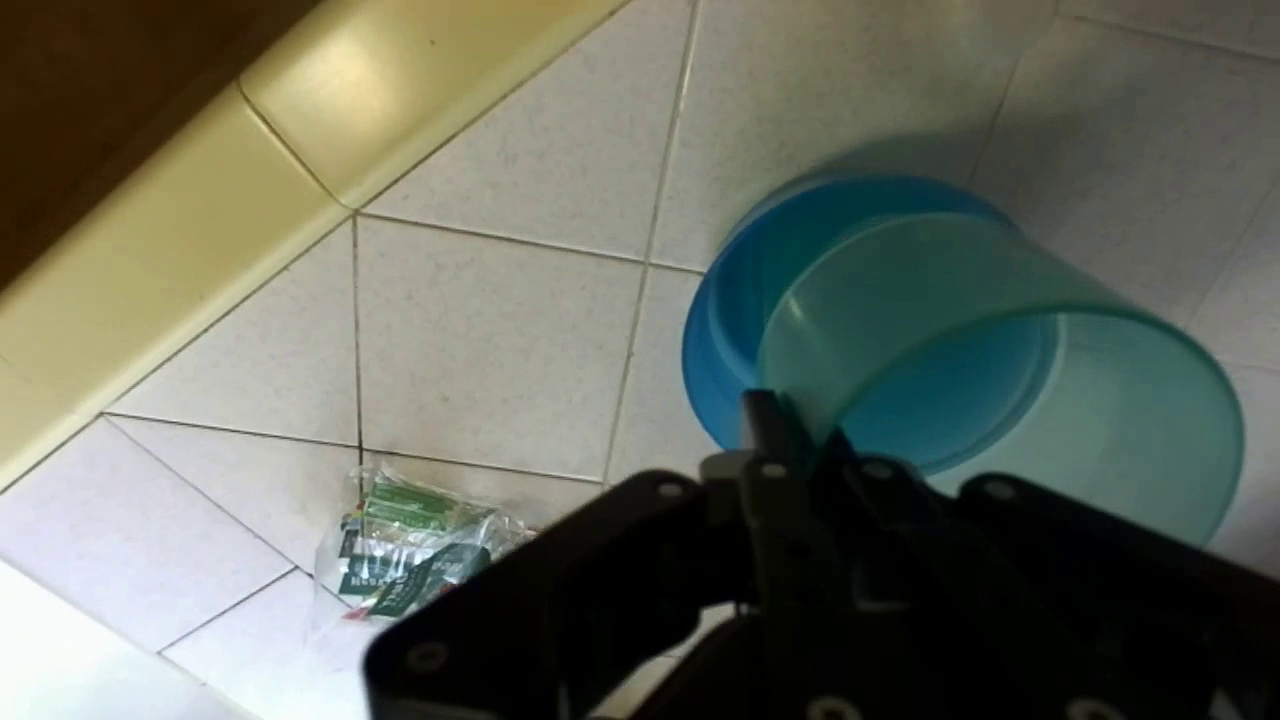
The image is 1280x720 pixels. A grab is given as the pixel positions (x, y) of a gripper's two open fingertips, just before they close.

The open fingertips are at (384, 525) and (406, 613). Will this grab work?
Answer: Yes

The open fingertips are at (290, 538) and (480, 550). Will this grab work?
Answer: No

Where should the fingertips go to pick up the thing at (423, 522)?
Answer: [[325, 479], [439, 601]]

